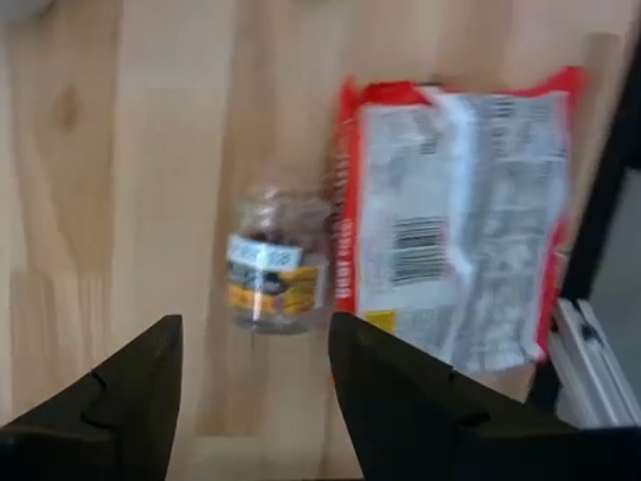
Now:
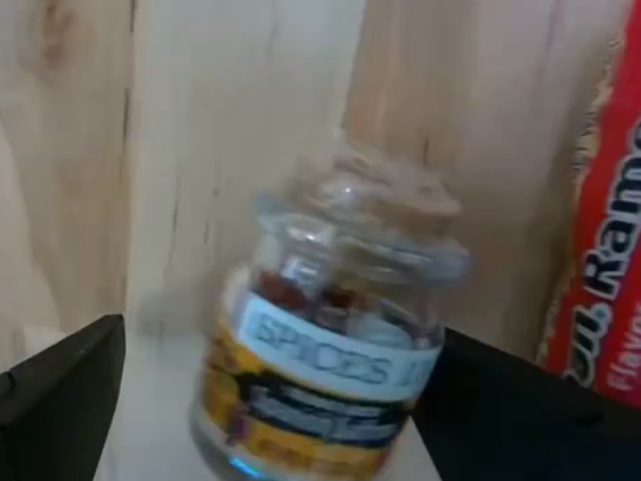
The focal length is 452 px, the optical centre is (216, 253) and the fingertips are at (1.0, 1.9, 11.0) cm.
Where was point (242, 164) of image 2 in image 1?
[175, 174]
